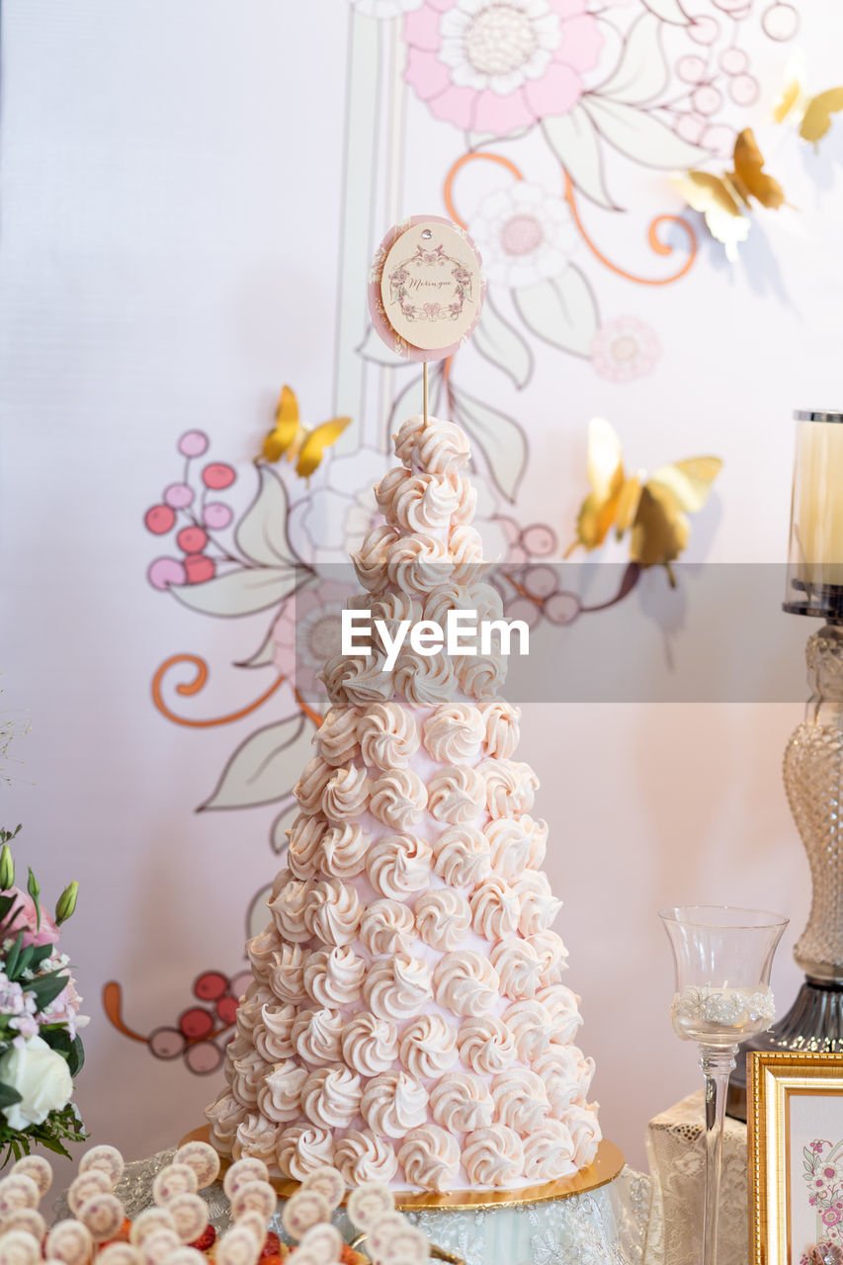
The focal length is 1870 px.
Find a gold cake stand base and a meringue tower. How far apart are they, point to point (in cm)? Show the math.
Gold cake stand base: pixel (474, 1197), depth ≈ 104.6 cm
Meringue tower: pixel (415, 904), depth ≈ 108.2 cm
Gap across the image ≈ 16.1 cm
Depth gap = 108.2 − 104.6 = 3.6 cm
Total distance = √(gap across the image² + depth gap²) = √(16.1² + 3.6²) = 16.5 cm
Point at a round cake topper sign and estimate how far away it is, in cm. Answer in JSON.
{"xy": [425, 289], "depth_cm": 114.5}
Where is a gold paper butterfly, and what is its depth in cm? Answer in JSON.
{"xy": [640, 501], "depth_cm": 147.0}
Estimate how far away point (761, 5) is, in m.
1.470
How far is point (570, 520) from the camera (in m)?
1.471
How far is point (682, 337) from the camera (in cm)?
147.1
